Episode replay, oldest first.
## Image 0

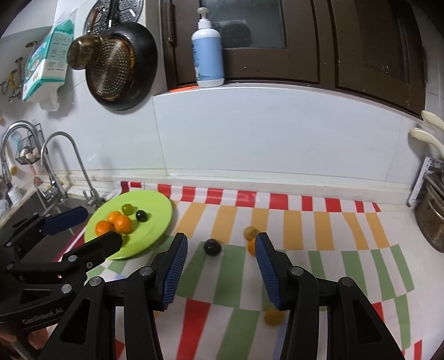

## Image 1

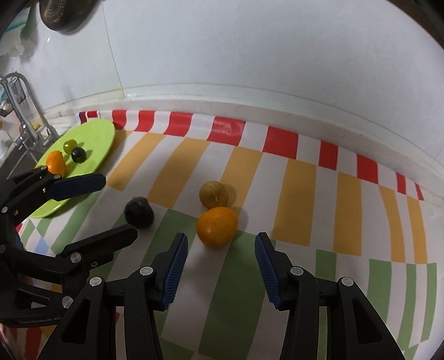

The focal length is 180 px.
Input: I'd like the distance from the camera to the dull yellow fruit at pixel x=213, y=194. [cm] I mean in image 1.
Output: 15.3 centimeters
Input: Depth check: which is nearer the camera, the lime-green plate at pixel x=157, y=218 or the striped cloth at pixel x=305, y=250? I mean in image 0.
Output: The striped cloth
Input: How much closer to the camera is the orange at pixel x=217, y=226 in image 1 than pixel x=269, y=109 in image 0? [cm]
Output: 18.8 centimeters
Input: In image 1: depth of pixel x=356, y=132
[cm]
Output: 18.3 centimeters
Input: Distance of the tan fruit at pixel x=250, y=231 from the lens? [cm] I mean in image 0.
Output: 29.4 centimeters
